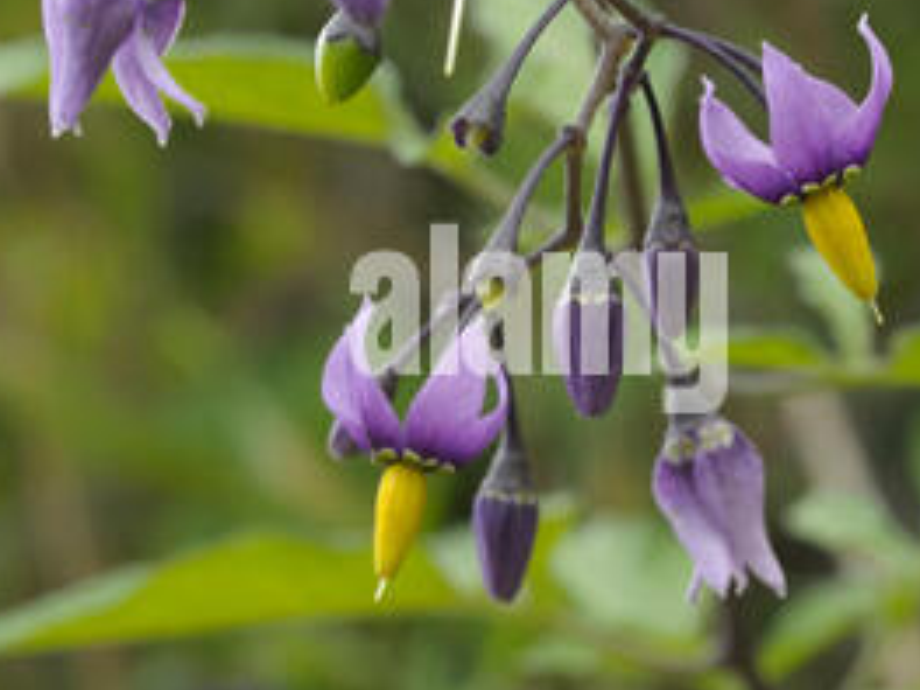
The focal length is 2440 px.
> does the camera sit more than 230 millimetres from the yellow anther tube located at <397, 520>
no
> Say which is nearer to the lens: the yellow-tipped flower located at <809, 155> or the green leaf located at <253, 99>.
the yellow-tipped flower
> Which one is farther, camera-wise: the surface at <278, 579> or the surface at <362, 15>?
the surface at <278, 579>
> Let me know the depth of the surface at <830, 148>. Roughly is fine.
105 millimetres
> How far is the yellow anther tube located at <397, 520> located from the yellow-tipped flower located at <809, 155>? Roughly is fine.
25 millimetres
